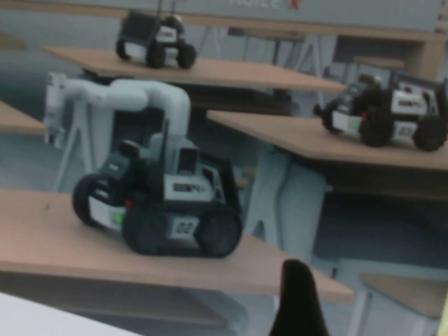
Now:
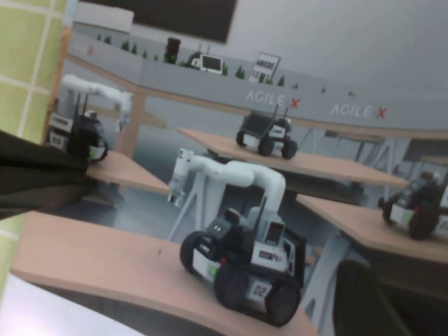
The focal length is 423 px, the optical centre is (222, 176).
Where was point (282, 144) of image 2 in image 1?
[176, 50]
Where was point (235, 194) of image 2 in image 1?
[128, 121]
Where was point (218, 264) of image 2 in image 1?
[123, 209]
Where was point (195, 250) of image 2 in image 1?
[91, 197]
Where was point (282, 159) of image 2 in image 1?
[179, 70]
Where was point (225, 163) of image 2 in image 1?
[108, 84]
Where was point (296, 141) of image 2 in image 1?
[193, 44]
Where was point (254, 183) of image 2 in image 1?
[149, 104]
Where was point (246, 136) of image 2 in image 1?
[127, 45]
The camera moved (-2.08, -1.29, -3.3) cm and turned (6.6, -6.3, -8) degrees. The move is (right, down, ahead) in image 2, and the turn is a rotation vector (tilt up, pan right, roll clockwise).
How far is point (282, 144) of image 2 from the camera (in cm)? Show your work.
Same point in image 1: (176, 50)
Lens distortion: small
Without the rotation = (176, 50) rotated by (-6.6, 6.3, 8) degrees = (237, 100)
Disparity in x = 237 - 282 = -45 px
Pixels from centre = 237 - 222 = 15 px
Depth = (focal length * move right - pixels from centre * move ahead) / disparity = (423 * (-2.08) - 15 * (-3.3)) / (-45) = (-879.84 - (-49.5)) / (-45) = -830.34 / (-45) = 18.5 cm
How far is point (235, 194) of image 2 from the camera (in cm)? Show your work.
Same point in image 1: (128, 121)
Lens distortion: small
Without the rotation = (128, 121) rotated by (-6.6, 6.3, 8) degrees = (181, 161)
Disparity in x = 181 - 235 = -54 px
Pixels from centre = 181 - 222 = -41 px
Depth = (focal length * move right - pixels from centre * move ahead) / disparity = (423 * (-2.08) - (-41) * (-3.3)) / (-54) = (-879.84 - 135.3) / (-54) = -1015.14 / (-54) = 18.8 cm
